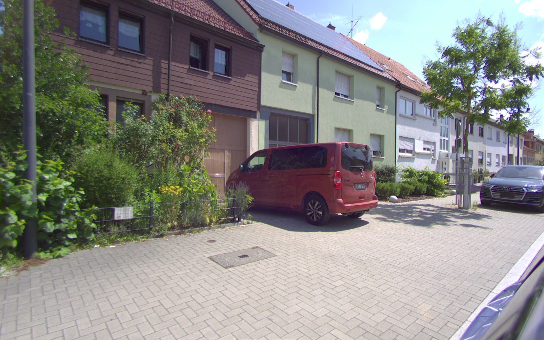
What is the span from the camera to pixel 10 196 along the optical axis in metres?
3.63

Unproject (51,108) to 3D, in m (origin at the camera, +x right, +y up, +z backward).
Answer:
(-4.16, 1.07, -5.39)

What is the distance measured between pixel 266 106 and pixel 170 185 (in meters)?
6.63

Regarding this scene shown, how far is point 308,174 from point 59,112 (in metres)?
5.31

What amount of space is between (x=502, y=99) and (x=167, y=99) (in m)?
11.6

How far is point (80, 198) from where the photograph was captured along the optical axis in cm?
485

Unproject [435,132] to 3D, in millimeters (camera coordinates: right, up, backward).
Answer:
(13588, 2705, -22846)

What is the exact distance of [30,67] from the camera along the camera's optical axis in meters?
3.88

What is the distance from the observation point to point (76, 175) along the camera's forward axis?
4726 millimetres

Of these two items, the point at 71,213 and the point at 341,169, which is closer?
the point at 71,213

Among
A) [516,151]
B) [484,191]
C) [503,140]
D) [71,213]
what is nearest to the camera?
[71,213]

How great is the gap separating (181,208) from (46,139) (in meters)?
3.03

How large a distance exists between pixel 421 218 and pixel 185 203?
6197 mm

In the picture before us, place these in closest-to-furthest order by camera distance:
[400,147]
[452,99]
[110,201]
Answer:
[110,201] → [452,99] → [400,147]

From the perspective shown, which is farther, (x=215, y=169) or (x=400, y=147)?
(x=400, y=147)

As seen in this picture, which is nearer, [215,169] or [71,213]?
[71,213]

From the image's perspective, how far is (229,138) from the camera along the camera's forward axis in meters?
11.1

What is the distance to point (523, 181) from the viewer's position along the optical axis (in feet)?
32.6

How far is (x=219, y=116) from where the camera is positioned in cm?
1077

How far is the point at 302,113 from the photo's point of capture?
13191 millimetres

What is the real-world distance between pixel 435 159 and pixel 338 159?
20386 mm

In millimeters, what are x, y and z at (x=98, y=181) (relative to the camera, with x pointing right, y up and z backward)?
(-2888, -243, -4779)

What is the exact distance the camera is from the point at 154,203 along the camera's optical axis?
17.0 feet
